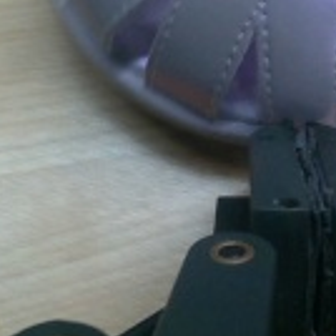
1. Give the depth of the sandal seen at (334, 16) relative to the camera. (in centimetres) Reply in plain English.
The distance from the camera to the sandal seen at (334, 16) is 10.1 centimetres.
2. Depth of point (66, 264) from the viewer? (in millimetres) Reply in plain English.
Relative to the camera, point (66, 264) sits at a depth of 113 millimetres.
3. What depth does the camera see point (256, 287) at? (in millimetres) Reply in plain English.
The camera sees point (256, 287) at a depth of 67 millimetres.
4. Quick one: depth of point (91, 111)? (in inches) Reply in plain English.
Point (91, 111) is at a depth of 4.8 inches.
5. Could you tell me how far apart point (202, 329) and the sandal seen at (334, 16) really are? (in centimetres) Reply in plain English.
The distance from point (202, 329) to the sandal seen at (334, 16) is 6.8 centimetres.
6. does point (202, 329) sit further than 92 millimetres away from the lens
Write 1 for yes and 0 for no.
0
